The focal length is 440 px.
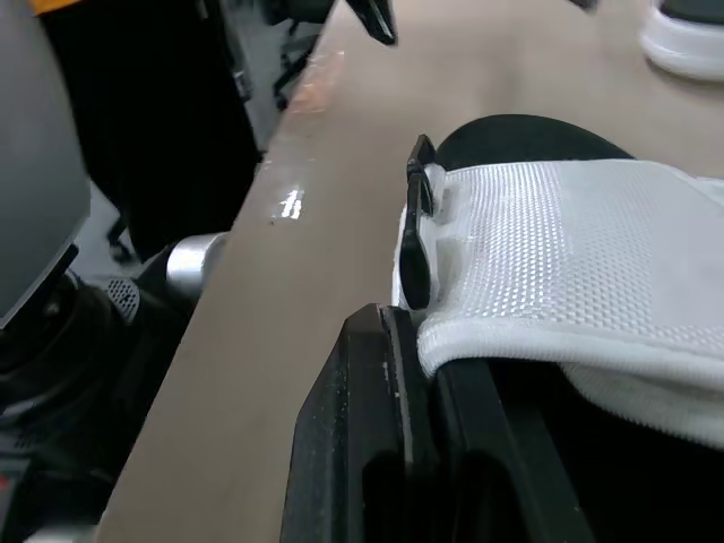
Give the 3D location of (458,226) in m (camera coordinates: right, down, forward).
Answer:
(0.020, -0.010, 0.093)

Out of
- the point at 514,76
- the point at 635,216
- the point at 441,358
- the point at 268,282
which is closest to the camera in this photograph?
the point at 441,358

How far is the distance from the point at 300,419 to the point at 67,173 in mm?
208

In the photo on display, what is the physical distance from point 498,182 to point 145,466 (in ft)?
0.463

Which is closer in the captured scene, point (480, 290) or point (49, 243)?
point (480, 290)

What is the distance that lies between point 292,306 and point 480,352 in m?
0.125

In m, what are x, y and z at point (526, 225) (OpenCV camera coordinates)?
(0.034, -0.010, 0.091)

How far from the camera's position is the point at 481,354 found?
6.3 centimetres

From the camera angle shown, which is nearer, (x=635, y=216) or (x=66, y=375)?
(x=635, y=216)

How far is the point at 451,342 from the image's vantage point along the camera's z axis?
6.4 centimetres

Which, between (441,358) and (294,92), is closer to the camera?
(441,358)

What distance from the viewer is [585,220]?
9.2 centimetres

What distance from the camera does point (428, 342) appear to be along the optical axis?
6.5 centimetres

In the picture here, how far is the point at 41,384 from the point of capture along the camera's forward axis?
236 millimetres

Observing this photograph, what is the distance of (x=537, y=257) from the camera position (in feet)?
0.262

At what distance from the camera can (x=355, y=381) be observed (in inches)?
2.38

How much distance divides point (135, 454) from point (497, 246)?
13.7 cm

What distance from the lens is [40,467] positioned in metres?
0.242

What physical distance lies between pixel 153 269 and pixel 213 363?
23.0 centimetres

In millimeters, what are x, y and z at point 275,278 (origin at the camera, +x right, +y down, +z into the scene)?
(-37, 2, 190)

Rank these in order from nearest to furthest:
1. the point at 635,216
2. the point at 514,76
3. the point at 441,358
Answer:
1. the point at 441,358
2. the point at 635,216
3. the point at 514,76

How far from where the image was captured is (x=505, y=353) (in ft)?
0.204
